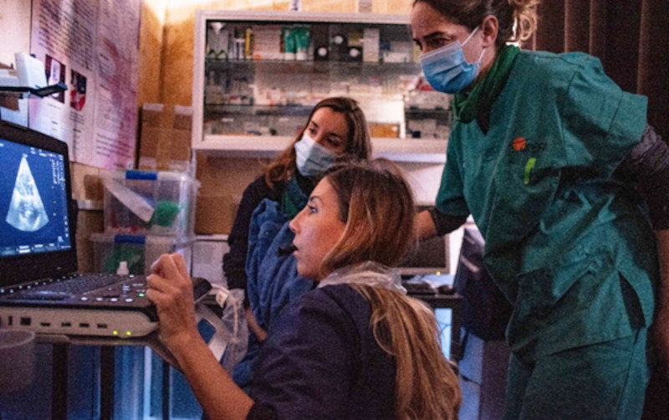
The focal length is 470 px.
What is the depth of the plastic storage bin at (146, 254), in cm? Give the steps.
Opposite edges: (91, 252), (192, 257)
Physical size ~ 37.2 cm
Apparent size = sqrt((192 - 91)**2 + (257 - 252)**2) = 101 px
Distance = focal length * physical size / apparent size = 470 * 37.2 / 101 = 173.1 cm
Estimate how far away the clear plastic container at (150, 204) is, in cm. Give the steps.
Opposite edges: (103, 203), (195, 203)
Physical size ~ 35.2 cm
Apparent size = 195 - 103 = 92 px
Distance = focal length * physical size / apparent size = 470 * 35.2 / 92 = 179.8 cm
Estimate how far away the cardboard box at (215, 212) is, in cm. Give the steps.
Opposite edges: (195, 213), (236, 213)
Physical size ~ 20.6 cm
Apparent size = 236 - 195 = 41 px
Distance = focal length * physical size / apparent size = 470 * 20.6 / 41 = 236.1 cm
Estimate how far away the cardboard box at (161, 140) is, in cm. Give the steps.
Opposite edges: (162, 104), (163, 170)
Physical size ~ 31.2 cm
Apparent size = sqrt((163 - 162)**2 + (170 - 104)**2) = 66 px
Distance = focal length * physical size / apparent size = 470 * 31.2 / 66 = 222.2 cm
